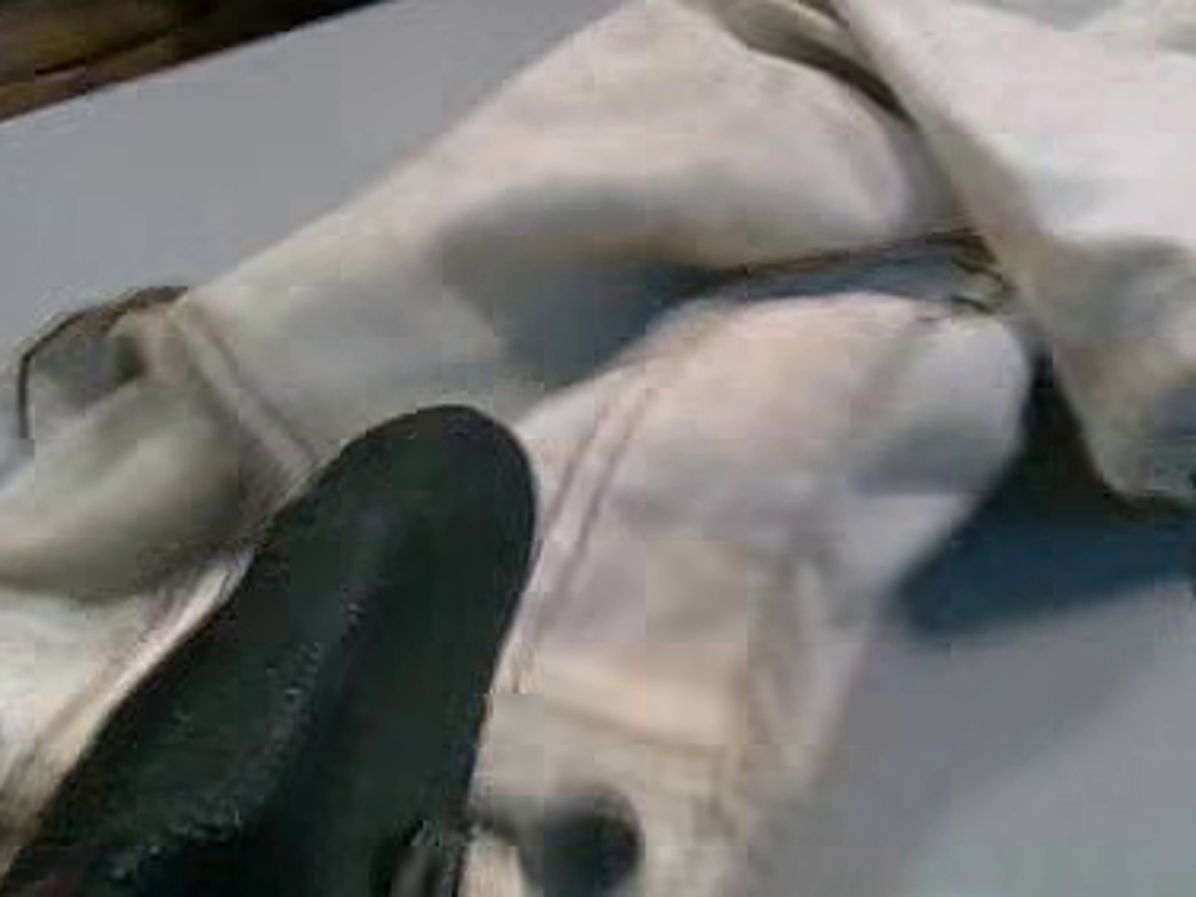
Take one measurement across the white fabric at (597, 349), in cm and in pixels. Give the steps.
Physical span ≈ 11.9 cm
Opposite edges: (461, 125), (828, 728)
Span in pixels = sqrt((828 - 461)^2 + (728 - 125)^2) = 706 px
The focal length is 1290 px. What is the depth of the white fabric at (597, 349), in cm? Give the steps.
Distance = focal length * physical span / span in pixels = 1290 * 11.9 / 706 = 21.7 cm
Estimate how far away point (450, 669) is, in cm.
8.3
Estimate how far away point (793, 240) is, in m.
0.23
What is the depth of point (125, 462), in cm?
20.7
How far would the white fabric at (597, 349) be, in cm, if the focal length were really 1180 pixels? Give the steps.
Distance = focal length * physical span / span in pixels = 1180 * 11.9 / 706 = 19.9 cm
